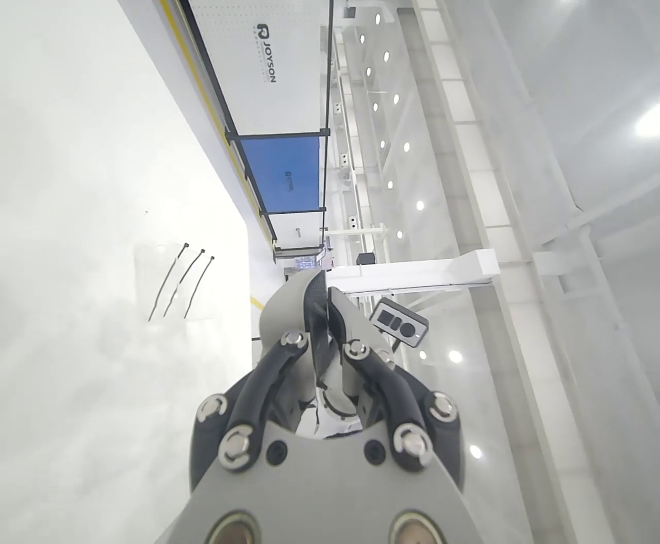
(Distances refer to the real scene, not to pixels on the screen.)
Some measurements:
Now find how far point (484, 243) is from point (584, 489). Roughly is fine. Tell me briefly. About 249 cm.
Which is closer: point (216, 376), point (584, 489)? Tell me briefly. Point (216, 376).
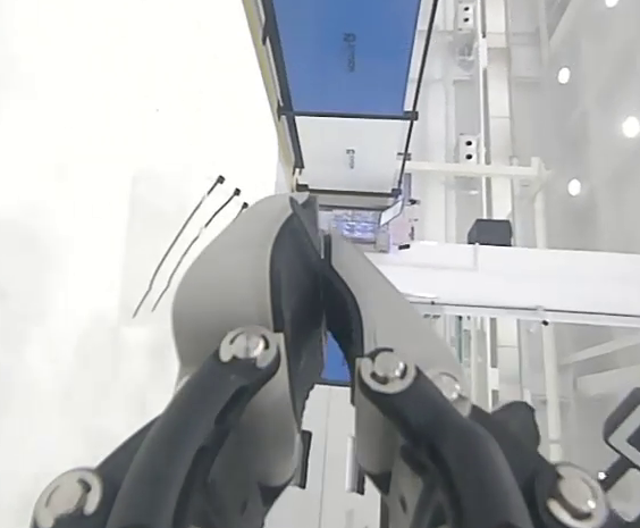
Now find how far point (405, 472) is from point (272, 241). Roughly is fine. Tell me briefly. About 5 cm.
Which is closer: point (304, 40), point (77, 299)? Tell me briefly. Point (77, 299).
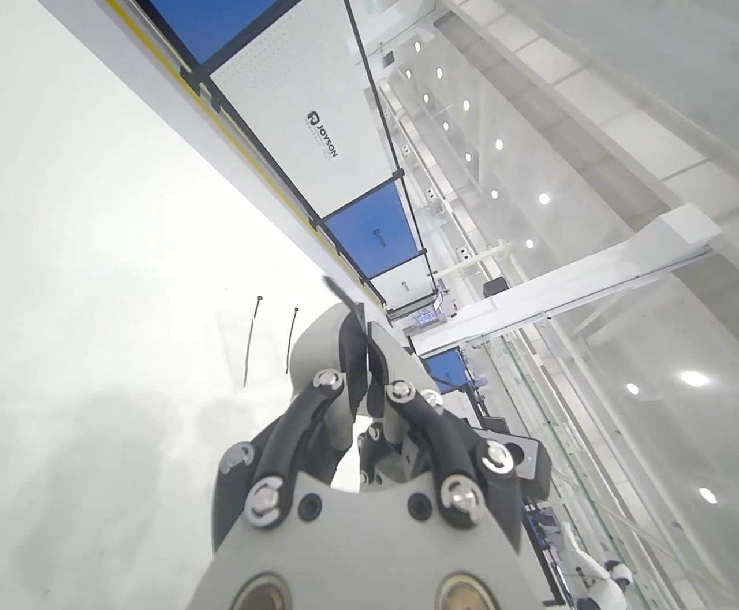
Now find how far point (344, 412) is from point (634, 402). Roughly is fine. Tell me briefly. About 473 cm.
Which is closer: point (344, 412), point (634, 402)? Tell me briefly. Point (344, 412).
